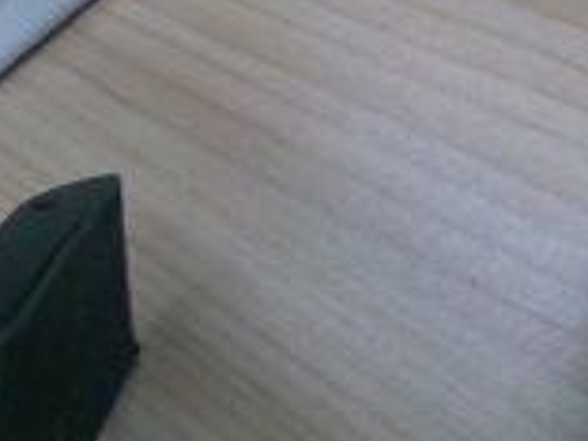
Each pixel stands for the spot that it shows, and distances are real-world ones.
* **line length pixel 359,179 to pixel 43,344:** 6.1 cm
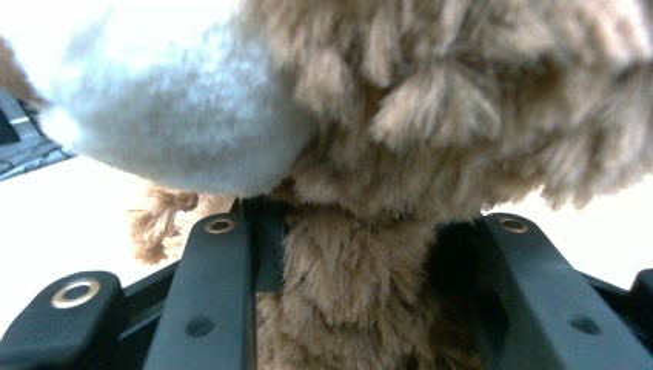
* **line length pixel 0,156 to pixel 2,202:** 167.6 cm
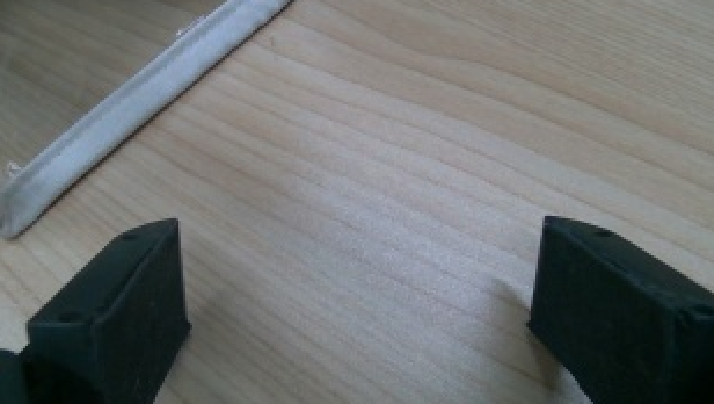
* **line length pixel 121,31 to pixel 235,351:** 10.4 cm
